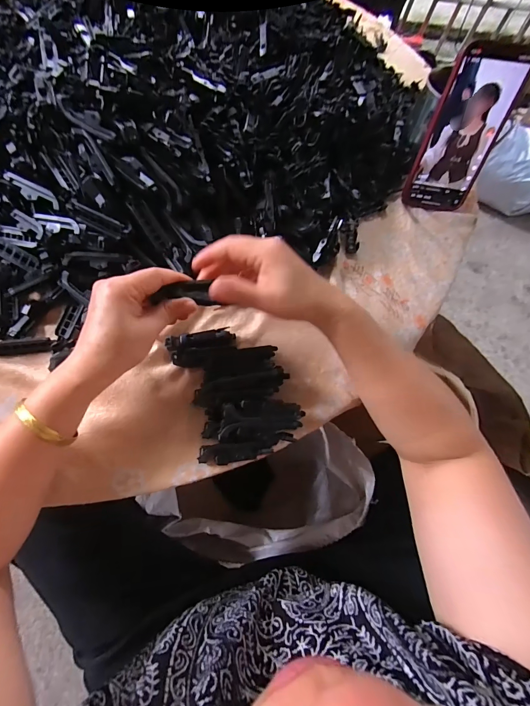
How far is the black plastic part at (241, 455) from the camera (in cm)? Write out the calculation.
Endpoints: (198, 455), (271, 452)
Real span ≈ 6.8 cm
Apparent span = √((271 − 198)² + (455 − 452)²) = 73 px
Focal length ≈ 310 px
Distance from the camera = focal length × real span / apparent span = 310 × 6.8 / 73 = 28.9 cm
